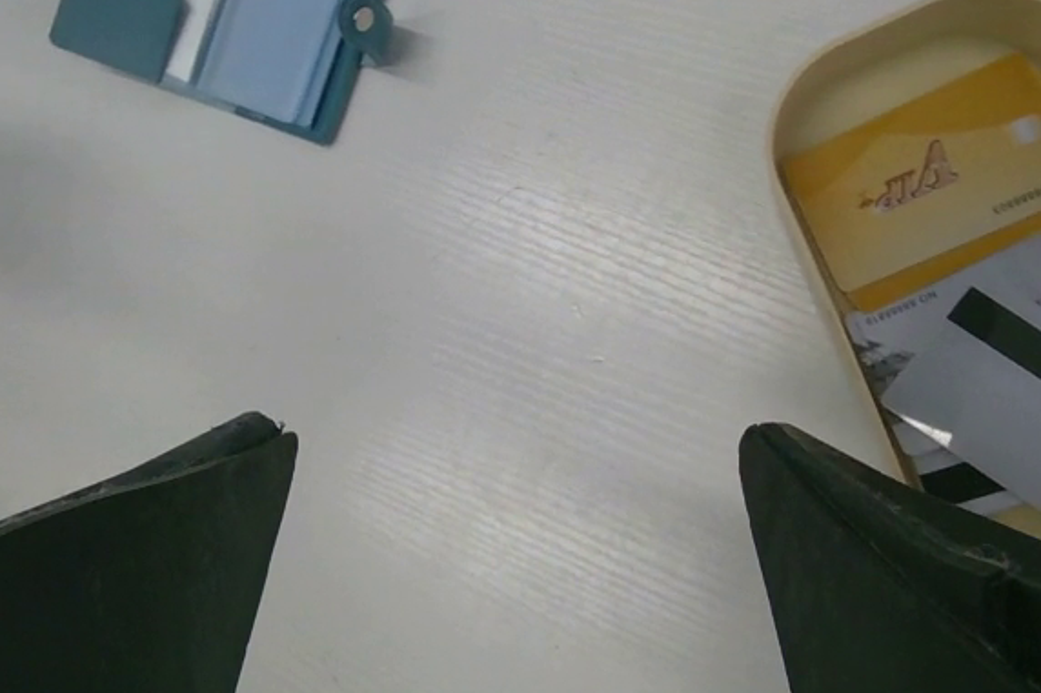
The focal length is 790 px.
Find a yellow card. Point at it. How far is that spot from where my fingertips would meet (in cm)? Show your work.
Where the fingertips would meet: pixel (512, 433), depth ≈ 14.9 cm
Yellow card: pixel (958, 175), depth ≈ 26.9 cm
Ahead = object depth - fingertip depth = 26.9 - 14.9 = 12.0 cm
Right of the fingertips ≈ 15.2 cm
Down from the fingertips ≈ -7.4 cm
Total distance = √(ahead² + right² + down²) = √(12.0² + 15.2² + (-7.4)²) = 20.7 cm
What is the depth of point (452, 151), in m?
0.34
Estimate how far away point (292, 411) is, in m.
0.37
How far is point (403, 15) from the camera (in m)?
0.35
